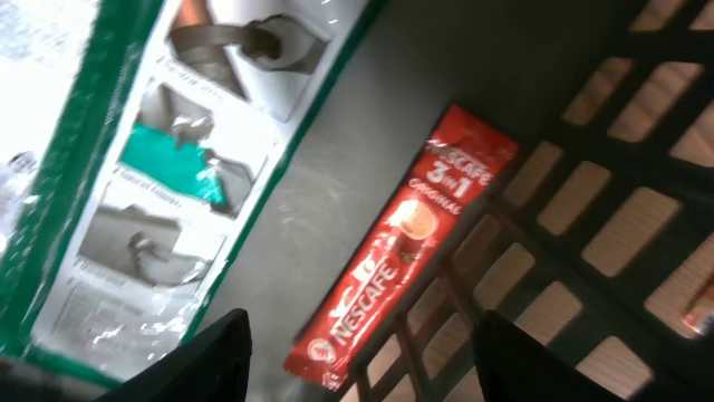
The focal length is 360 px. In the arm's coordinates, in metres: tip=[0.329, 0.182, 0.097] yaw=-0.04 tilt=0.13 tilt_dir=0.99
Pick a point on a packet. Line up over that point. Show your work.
Packet: at (326, 346)
Going straight down, the gripper lands at: (346, 218)
Error right in the picture ≈ -0.010 m
Error up in the picture ≈ -0.065 m
Picture right, in the arm's axes = (cos(yaw), sin(yaw)) = (cos(-0.04), sin(-0.04)) = (0.999, -0.040)
Picture up, in the arm's axes = (-sin(yaw), cos(yaw)) = (0.040, 0.999)
Move = error right × picture right + error up × picture up = -0.010 × (0.999, -0.040) + (-0.065) × (0.040, 0.999) = (-0.013, -0.065) m
Target = tip + move = (0.329, 0.182) + (-0.013, -0.065) = (0.316, 0.117) m
Distance to move = √((-0.013)² + (-0.065)²) = 0.066 m
Lined up to begin with (within 0.02 m)? 0.066 ≥ 0.02, so no
